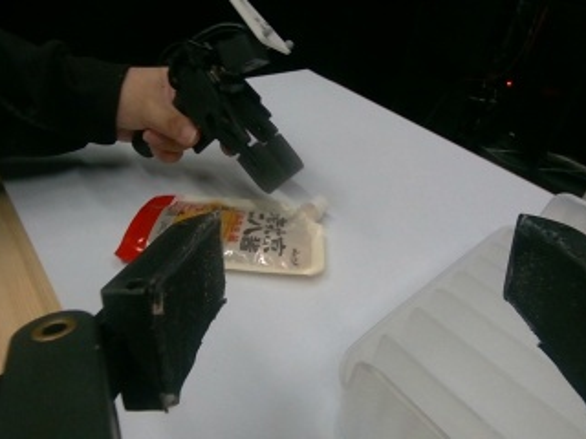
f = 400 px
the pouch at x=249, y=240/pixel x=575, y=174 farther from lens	Pixel x=575, y=174
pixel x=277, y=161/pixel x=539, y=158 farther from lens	Pixel x=539, y=158
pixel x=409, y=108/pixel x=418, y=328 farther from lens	Pixel x=409, y=108
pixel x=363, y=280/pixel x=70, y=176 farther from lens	Pixel x=70, y=176
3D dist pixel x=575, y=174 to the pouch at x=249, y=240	2102 millimetres
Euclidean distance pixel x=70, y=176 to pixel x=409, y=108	1567 millimetres
